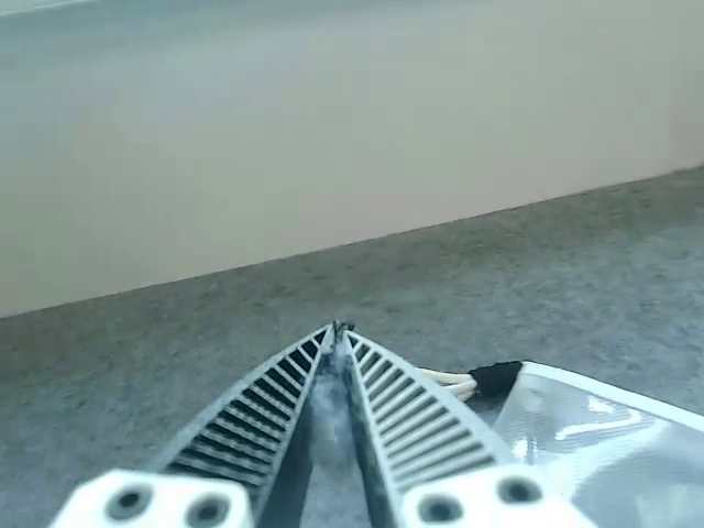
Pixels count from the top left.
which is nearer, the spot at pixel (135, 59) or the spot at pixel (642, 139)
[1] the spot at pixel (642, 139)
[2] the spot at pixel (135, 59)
[2]
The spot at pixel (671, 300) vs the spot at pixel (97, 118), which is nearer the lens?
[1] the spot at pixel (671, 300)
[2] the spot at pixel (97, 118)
[1]
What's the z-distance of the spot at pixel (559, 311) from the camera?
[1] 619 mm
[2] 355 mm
[2]
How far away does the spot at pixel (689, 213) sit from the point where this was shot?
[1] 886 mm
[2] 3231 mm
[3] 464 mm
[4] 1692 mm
[3]
